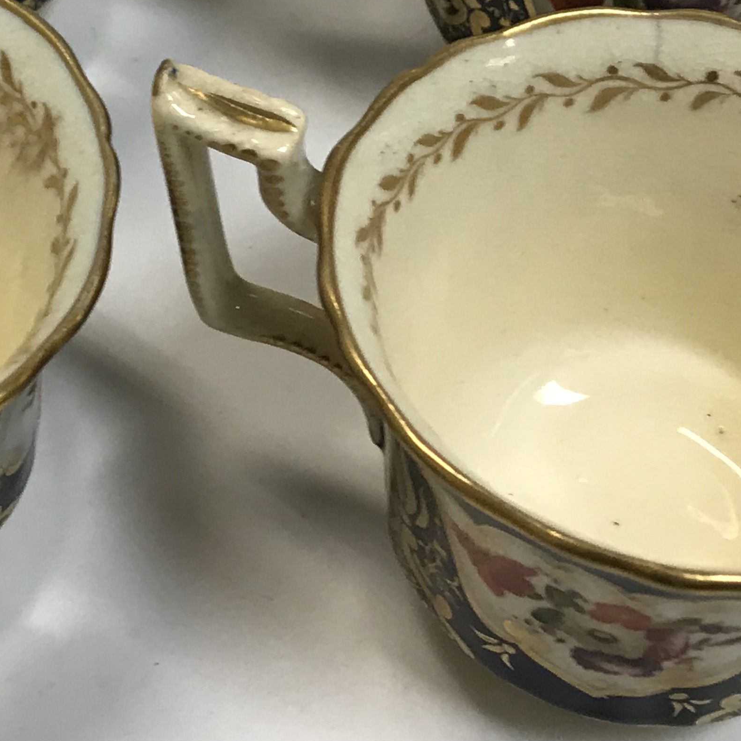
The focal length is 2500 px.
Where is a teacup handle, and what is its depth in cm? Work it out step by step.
Location: (201, 216)
Edges: (171, 60), (380, 444)
Span in the image = sqrt((380 - 171)^2 + (444 - 60)^2) = 437 px
Physical span: about 5.2 cm
Distance from the camera = focal length * physical span / span in the image = 2500 * 5.2 / 437 = 29.7 cm
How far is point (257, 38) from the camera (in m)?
0.390
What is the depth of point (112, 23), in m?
0.394
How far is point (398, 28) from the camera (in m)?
0.393
